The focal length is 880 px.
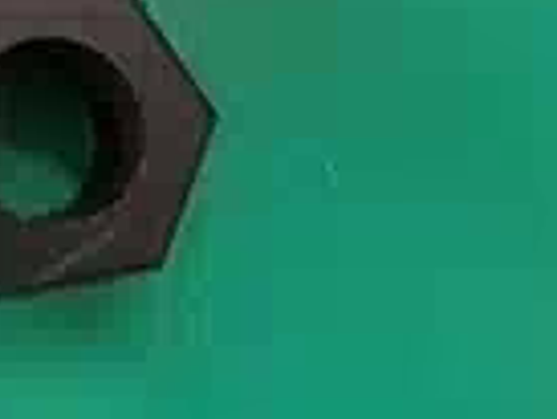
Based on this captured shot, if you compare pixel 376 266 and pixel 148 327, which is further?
pixel 376 266

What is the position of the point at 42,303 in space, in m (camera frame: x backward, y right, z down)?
(-0.298, -0.080, 0.032)

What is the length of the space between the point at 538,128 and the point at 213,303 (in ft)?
0.56

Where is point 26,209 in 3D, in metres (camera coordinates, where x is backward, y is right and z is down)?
(-0.292, -0.083, 0.001)

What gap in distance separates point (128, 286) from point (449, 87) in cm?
15.7

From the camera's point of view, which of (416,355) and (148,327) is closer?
(148,327)

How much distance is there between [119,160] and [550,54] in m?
0.21

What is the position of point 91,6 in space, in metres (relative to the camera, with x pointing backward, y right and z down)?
(-0.249, -0.051, -0.055)

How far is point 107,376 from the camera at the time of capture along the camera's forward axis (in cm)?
30.8

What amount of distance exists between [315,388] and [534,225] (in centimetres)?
12.8

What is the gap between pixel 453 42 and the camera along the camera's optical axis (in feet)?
1.21

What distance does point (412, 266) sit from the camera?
0.36 metres

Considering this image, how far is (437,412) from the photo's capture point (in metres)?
0.38

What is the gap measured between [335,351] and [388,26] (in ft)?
0.43

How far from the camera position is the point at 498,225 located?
38.4cm

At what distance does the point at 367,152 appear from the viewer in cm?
35.1

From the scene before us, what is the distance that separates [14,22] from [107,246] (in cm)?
6.5

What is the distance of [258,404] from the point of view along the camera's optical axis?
334 millimetres

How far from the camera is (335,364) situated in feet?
1.15

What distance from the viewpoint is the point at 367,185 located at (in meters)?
0.35
